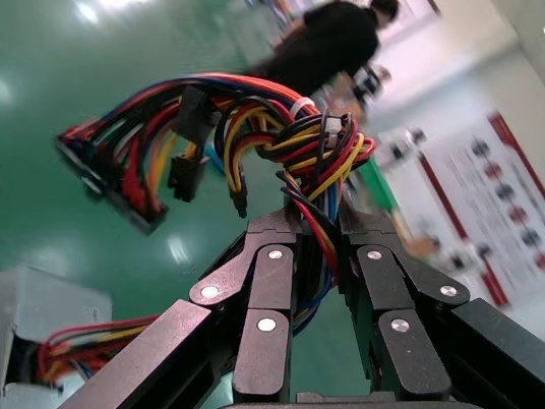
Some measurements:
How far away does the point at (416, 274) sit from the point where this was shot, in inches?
approx. 4.1 in
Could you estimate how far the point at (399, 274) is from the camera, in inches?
approx. 4.1 in
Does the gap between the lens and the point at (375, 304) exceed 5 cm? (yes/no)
yes
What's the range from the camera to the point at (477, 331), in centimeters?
approx. 8.7 cm
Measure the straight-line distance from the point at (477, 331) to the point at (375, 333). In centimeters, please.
approx. 2.0 cm
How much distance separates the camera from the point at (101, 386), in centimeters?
approx. 7.6 cm
